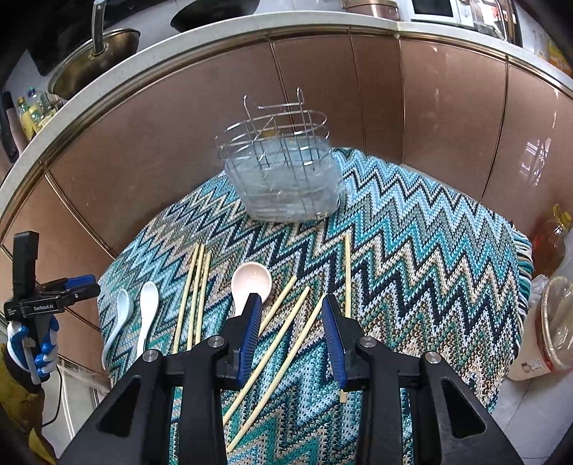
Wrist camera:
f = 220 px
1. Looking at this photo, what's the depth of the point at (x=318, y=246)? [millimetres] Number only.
274
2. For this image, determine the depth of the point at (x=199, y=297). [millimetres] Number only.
261
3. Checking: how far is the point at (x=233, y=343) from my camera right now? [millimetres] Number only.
76
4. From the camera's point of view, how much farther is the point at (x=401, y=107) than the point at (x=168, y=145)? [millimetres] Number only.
367
